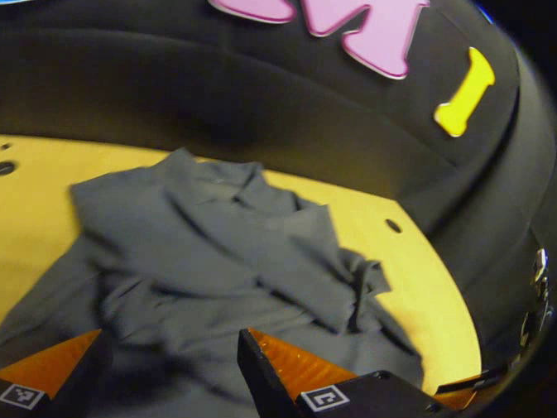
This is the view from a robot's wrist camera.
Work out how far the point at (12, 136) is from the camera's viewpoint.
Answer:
320 millimeters
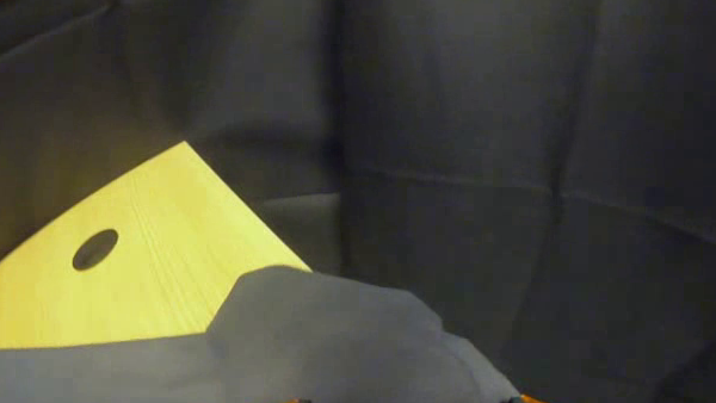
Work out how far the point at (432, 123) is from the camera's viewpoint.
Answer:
479 millimeters
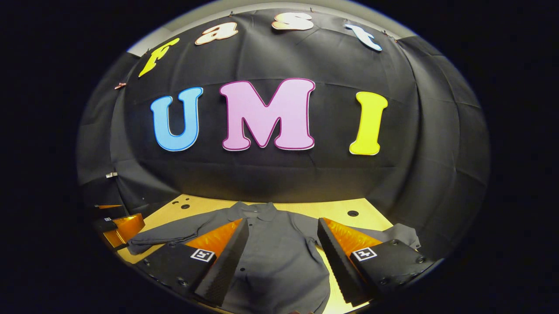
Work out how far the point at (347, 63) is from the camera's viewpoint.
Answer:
410 millimeters
